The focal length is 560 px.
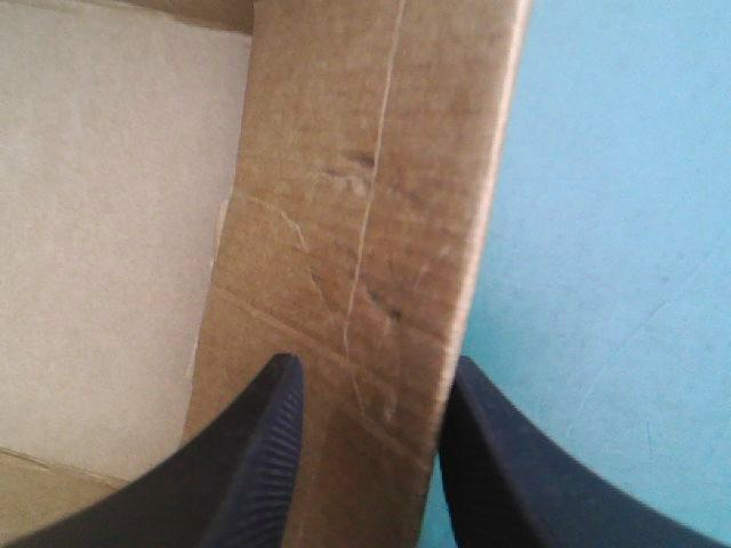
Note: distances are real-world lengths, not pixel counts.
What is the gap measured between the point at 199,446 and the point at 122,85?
172mm

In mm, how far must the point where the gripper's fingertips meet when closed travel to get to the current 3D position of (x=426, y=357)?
21

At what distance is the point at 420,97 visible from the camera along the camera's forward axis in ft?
0.371

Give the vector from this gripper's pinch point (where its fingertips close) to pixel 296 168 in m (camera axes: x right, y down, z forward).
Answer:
(-0.020, -0.054, 0.033)

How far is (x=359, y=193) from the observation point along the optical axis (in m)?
0.128

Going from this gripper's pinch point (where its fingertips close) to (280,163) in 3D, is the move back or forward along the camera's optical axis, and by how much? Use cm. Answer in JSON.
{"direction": "forward", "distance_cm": 4.1}

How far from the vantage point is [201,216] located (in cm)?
21.1

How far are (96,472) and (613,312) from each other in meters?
0.202

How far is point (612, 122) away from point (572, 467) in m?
0.156

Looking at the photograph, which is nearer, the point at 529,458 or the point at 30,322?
the point at 529,458

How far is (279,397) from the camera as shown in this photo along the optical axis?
9.7 cm

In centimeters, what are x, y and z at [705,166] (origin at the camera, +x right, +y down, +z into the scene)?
(12.0, -2.9, 20.0)

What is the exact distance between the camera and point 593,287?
0.671 feet

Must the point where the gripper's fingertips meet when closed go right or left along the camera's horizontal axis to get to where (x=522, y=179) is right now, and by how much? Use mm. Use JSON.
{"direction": "right", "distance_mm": 56}

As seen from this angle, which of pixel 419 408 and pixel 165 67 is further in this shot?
pixel 165 67

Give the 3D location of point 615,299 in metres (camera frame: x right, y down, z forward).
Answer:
(0.090, 0.019, 0.204)

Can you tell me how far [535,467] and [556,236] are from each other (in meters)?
0.139

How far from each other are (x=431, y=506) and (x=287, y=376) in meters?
0.131

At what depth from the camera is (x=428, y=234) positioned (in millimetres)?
109

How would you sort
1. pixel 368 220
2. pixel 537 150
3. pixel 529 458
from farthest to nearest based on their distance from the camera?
pixel 537 150, pixel 368 220, pixel 529 458

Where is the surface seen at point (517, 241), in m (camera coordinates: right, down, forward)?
(0.056, -0.002, 0.206)

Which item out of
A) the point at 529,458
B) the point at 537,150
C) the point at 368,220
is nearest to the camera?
the point at 529,458

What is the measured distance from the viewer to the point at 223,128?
0.686ft

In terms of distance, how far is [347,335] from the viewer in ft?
0.422

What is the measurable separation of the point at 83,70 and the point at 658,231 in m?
0.218

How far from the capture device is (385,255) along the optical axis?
0.119 m

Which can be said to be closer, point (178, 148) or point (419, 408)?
point (419, 408)
